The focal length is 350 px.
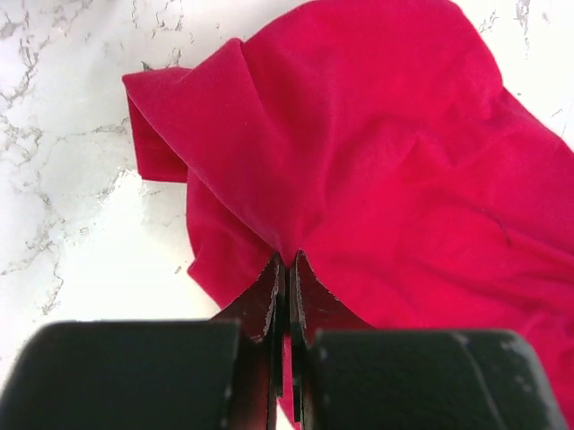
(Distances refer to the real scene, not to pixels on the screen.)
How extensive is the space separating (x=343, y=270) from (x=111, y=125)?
6.20 inches

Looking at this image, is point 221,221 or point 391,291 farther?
point 391,291

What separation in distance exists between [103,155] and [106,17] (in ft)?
0.243

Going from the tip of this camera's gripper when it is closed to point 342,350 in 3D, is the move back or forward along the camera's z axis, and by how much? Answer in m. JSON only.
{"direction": "back", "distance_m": 0.117}

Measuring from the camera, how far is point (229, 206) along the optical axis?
0.179 metres

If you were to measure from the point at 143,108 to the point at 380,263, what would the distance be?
166mm

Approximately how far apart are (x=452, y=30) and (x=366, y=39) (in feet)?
0.196

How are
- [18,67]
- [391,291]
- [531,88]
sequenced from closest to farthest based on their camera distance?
1. [18,67]
2. [391,291]
3. [531,88]

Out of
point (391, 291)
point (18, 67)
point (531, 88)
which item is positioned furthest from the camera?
point (531, 88)

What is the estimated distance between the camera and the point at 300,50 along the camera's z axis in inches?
7.71

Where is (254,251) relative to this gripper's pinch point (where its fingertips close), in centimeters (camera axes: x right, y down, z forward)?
(-1.9, 0.0, 4.2)

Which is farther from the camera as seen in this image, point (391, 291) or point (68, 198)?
point (391, 291)

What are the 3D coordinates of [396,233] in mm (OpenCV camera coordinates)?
(69, 11, 233)

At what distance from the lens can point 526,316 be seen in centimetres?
25.9

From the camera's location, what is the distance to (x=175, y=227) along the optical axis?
205 millimetres

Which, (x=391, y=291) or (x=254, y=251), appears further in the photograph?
(x=391, y=291)

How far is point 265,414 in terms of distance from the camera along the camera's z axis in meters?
0.063

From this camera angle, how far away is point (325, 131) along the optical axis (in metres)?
0.194

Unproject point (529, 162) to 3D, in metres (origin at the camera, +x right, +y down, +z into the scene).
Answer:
(0.172, -0.039, 0.252)

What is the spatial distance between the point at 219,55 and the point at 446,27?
0.477 feet

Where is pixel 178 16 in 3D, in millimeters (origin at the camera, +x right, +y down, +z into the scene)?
(-64, -113, 197)

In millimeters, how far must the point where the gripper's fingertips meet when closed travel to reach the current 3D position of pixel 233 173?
60

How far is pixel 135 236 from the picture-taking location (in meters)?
0.200

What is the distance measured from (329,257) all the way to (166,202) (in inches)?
4.01

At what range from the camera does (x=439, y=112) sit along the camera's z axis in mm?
229

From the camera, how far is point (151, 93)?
179 mm

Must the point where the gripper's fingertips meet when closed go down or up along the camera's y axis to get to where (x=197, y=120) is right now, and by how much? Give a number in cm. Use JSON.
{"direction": "up", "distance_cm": 6.8}
